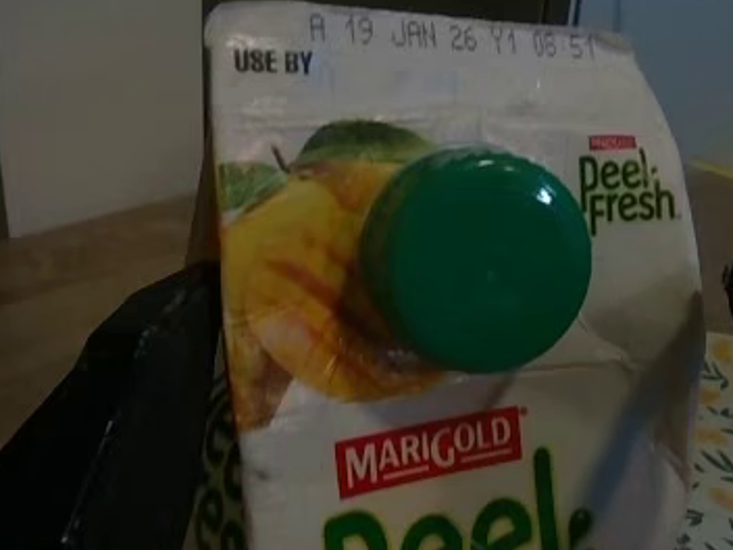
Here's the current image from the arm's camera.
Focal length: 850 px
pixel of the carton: [442, 538]
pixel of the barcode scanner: no barcode scanner in this image
